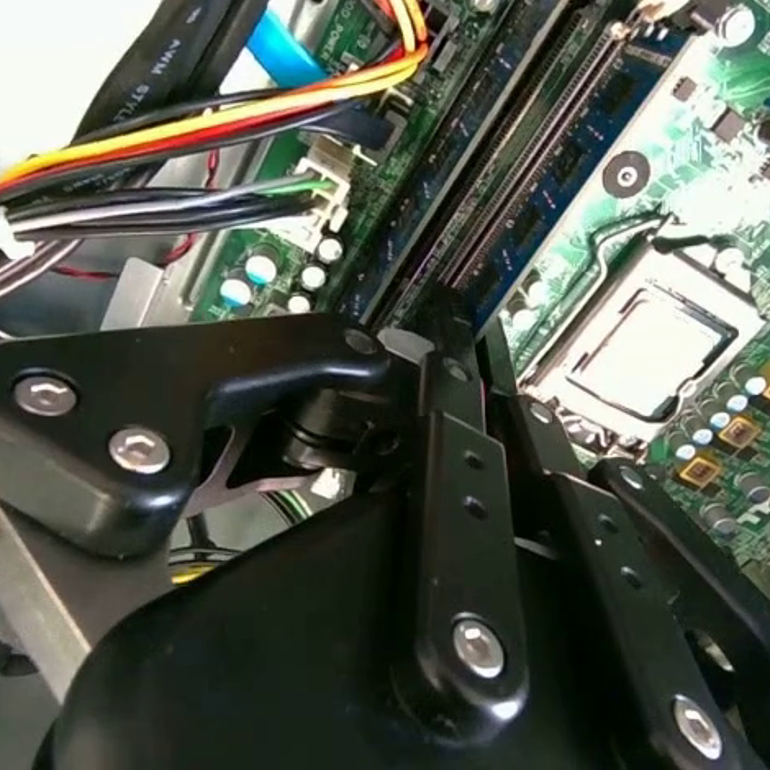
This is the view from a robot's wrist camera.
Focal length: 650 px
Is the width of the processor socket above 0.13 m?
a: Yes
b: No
b
